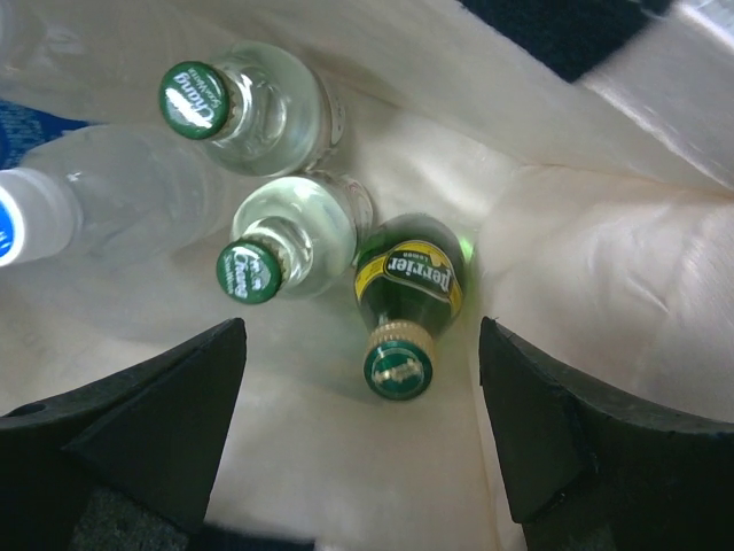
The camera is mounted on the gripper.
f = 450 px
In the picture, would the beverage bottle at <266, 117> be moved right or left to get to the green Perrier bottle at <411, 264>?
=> right
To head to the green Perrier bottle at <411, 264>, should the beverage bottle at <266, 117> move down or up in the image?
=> down
